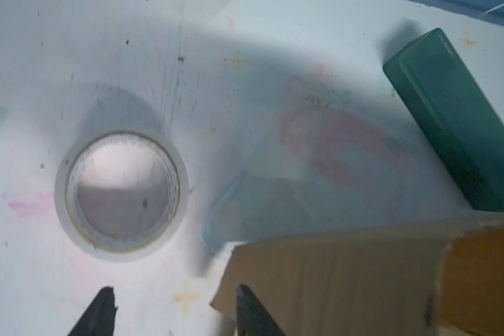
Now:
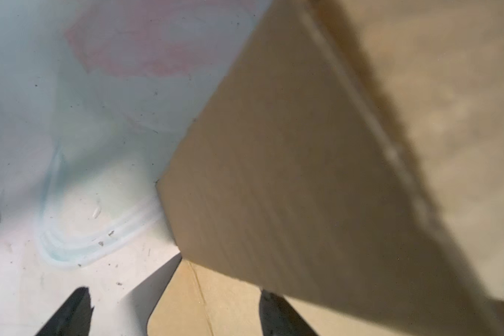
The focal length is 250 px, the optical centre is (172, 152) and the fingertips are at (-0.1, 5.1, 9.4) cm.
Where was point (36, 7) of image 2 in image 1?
[274, 92]
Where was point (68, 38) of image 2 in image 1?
[280, 118]
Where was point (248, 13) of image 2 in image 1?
[398, 173]
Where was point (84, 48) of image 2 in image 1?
[286, 129]
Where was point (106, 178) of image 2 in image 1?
[257, 213]
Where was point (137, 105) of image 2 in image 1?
[297, 182]
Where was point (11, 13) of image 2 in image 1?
[260, 87]
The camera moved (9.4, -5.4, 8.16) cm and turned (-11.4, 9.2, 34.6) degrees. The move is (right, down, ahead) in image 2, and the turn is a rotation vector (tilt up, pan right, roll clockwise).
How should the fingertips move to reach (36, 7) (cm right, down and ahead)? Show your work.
Match in image 1: (274, 92)
Lens distortion: small
With the camera's turn undone = (274, 92) rotated by (11.4, -9.2, -34.6) degrees = (170, 3)
Shift in x = 170 − 36 = 134 px
Pixels from centre = 170 − 172 = -2 px
Depth = (focal length × move right − pixels from centre × move ahead) / shift = (250 × 9.4 − (-2) × 8.16) / 134 = (2350 − (-16.32)) / 134 = 2366.32 / 134 = 17.7 cm
Right of the camera ≈ -9.7 cm
Down from the camera ≈ -9.7 cm
Offset = (right, down, depth) − fingertips = (-9.7, -9.7, 17.7) − (-0.1, 5.1, 9.4) = (-9.6, -14.8, 8.3) cm
Is that point where the fingertips would close? no
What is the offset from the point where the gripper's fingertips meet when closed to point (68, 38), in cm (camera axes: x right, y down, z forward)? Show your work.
Match in image 1: (280, 118)
Lens distortion: small
With the camera's turn undone = (280, 118) rotated by (11.4, -9.2, -34.6) degrees = (190, 25)
Shift in x = 190 − 68 = 122 px
Pixels from centre = 190 − 172 = 18 px
Depth = (focal length × move right − pixels from centre × move ahead) / shift = (250 × 9.4 − 18 × 8.16) / 122 = (2350 − 146.88) / 122 = 2203.12 / 122 = 18.1 cm
Right of the camera ≈ -7.6 cm
Down from the camera ≈ -7.7 cm
Offset = (right, down, depth) − fingertips = (-7.6, -7.7, 18.1) − (-0.1, 5.1, 9.4) = (-7.5, -12.8, 8.7) cm
Is that point where the fingertips would close? no
